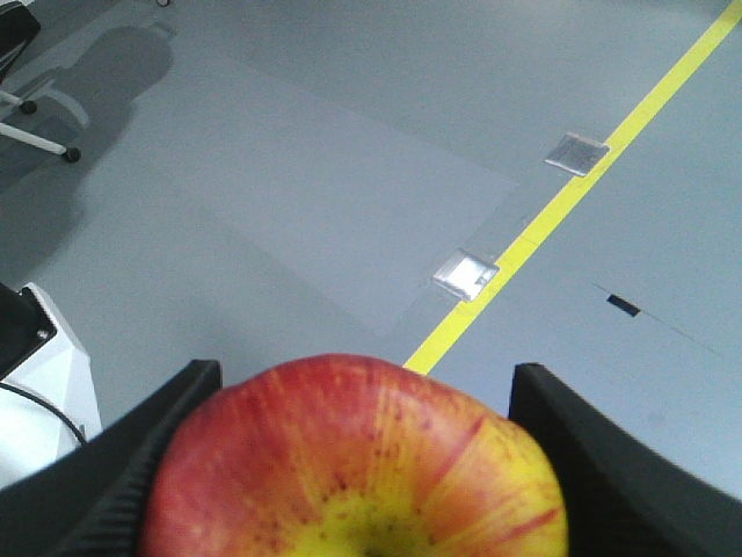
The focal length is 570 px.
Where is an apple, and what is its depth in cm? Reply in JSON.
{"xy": [336, 455], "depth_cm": 8.6}
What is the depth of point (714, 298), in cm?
114.5
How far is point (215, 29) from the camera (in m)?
2.448
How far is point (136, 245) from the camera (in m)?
1.718
